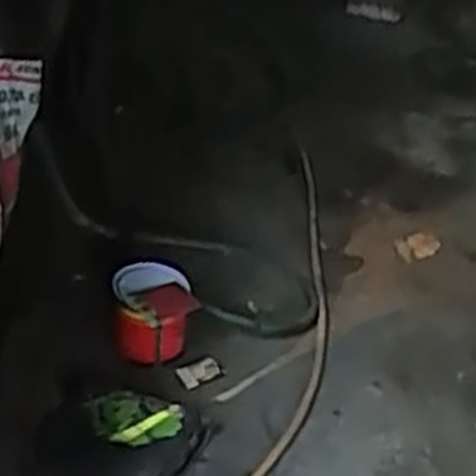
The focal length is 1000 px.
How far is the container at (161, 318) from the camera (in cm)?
96.1
